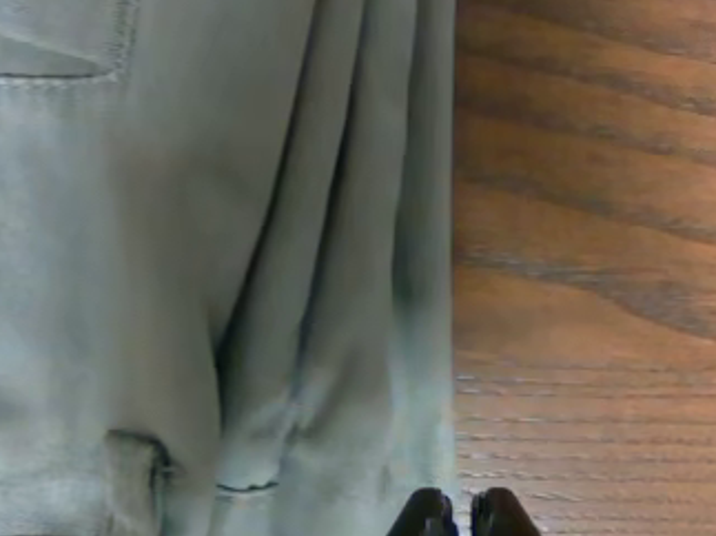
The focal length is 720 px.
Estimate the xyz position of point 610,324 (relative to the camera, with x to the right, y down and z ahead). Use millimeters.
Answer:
(50, 11, 138)

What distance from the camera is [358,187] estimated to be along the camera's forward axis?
137 millimetres

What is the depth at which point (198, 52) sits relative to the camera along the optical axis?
0.136 metres

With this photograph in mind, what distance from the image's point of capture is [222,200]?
0.455 feet

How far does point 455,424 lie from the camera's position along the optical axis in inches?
5.48

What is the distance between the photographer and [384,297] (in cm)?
13.9

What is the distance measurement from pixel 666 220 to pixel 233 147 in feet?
0.278

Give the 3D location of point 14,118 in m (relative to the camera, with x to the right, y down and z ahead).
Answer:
(-0.060, -0.027, 0.139)

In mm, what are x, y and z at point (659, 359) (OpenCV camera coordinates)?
(61, 19, 138)

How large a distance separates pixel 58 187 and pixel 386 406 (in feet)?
0.237

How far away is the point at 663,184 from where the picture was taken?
0.447ft

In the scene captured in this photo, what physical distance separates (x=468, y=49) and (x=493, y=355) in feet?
0.192

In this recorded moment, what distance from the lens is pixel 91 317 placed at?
0.139 metres

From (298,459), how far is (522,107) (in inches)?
3.14

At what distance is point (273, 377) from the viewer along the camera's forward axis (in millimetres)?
139

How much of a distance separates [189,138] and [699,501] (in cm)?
12.4

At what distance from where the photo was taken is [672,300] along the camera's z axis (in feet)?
0.451

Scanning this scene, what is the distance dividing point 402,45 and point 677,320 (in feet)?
0.251
